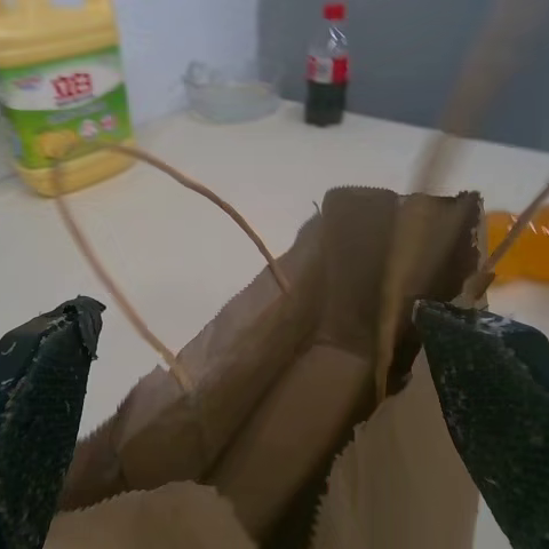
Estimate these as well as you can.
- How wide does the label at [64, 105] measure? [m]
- roughly 0.137 m
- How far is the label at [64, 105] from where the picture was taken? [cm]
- roughly 47.4 cm
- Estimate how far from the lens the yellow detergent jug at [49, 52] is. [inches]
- roughly 17.4 in
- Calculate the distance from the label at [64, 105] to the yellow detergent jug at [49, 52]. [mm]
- roughly 53 mm
